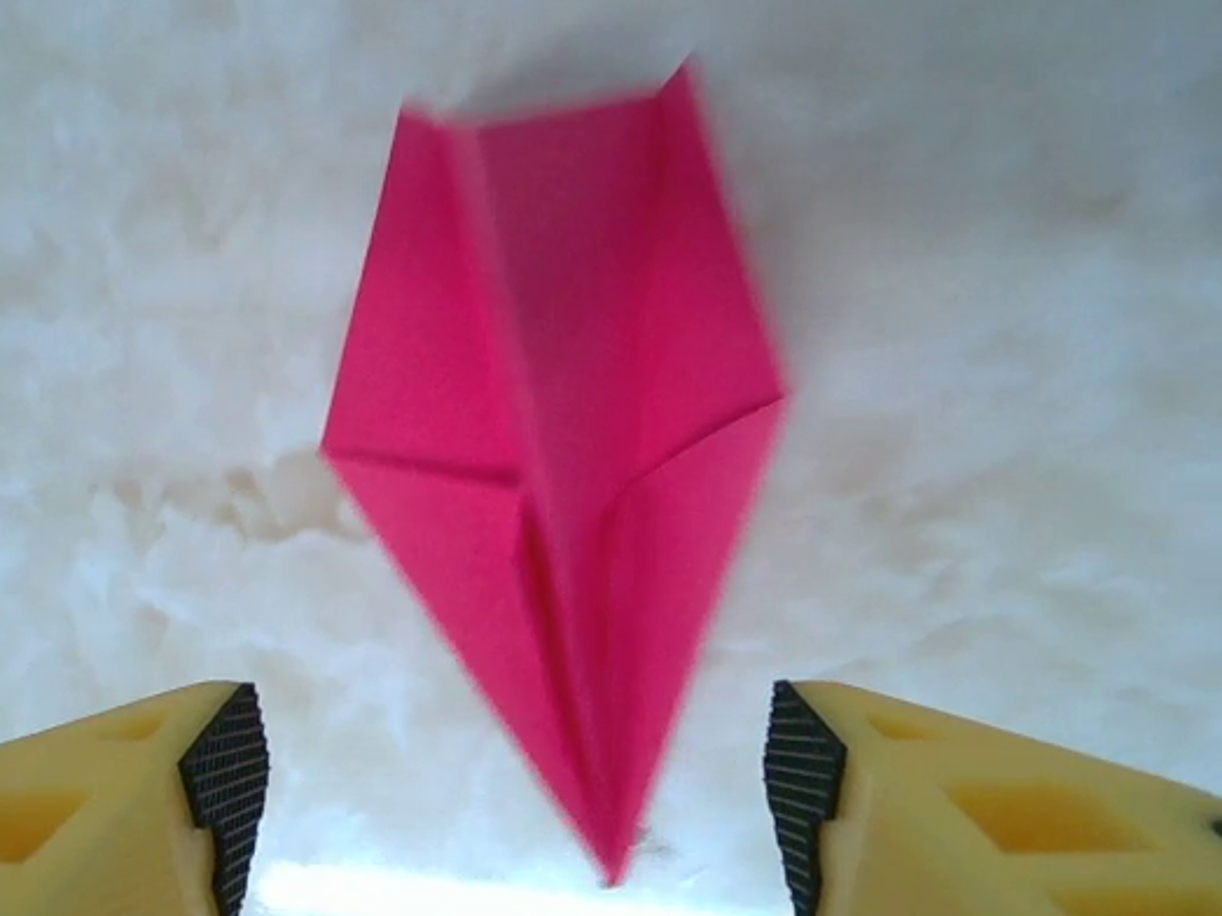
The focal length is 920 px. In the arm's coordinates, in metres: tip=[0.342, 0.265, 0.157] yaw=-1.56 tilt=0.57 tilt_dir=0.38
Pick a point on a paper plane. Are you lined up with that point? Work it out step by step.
Paper plane: at (559, 487)
Going straight down, the gripper lands at: (637, 568)
Error right in the image ≈ -0.018 m
Error up in the image ≈ 0.019 m
Image right, in the arm's axes = (cos(yaw), sin(yaw)) = (cos(-1.56), sin(-1.56)) = (0.011, -1.000)
Image up, in the arm's axes = (-sin(yaw), cos(yaw)) = (1.000, 0.011)
Move = error right × image right + error up × image up = -0.018 × (0.011, -1.000) + 0.019 × (1.000, 0.011) = (0.019, 0.018) m
Target = tip + move = (0.342, 0.265) + (0.019, 0.018) = (0.361, 0.283) m
Length of the move = √(0.019² + 0.018²) = 0.026 m
Lined up (within 0.02 m)? 0.026 ≥ 0.02, so no
